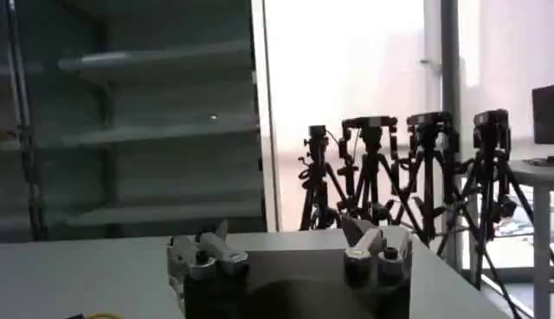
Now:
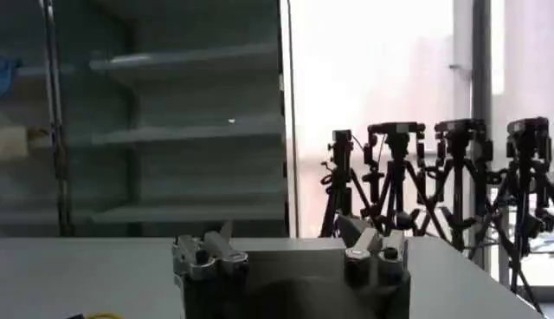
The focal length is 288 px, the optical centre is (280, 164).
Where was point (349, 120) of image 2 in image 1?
[323, 115]
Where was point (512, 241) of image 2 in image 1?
[478, 227]
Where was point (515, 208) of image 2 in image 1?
[481, 195]
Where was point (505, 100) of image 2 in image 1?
[474, 93]
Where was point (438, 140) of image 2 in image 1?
[410, 133]
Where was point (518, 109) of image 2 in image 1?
[487, 101]
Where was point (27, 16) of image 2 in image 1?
out of view
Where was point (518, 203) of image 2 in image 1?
[484, 191]
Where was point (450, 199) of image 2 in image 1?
[422, 190]
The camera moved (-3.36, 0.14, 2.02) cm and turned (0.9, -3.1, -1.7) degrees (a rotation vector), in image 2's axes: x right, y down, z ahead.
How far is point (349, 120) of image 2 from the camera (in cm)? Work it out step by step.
Match in image 1: (323, 115)
Lens distortion: small
With the camera's turn undone = (323, 115) rotated by (-0.9, 3.1, 1.7) degrees = (340, 121)
Parallax in x = 340 − 349 = -9 px, too small to triangulate
Depth ≈ 168.4 cm
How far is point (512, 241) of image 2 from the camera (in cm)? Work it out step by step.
Match in image 1: (478, 227)
Lens distortion: small
With the camera's turn undone = (478, 227) rotated by (-0.9, 3.1, 1.7) degrees = (501, 241)
Parallax in x = 501 − 512 = -11 px
Pixels from centre = 501 − 280 = 221 px
Depth = (focal length × move right − pixels from centre × move ahead) ÷ parallax = (288 × (-3.36) − 221 × 2.02) ÷ (-11) = (-967.68 − 446.42) ÷ (-11) = -1414.1 ÷ (-11) = 128.6 cm
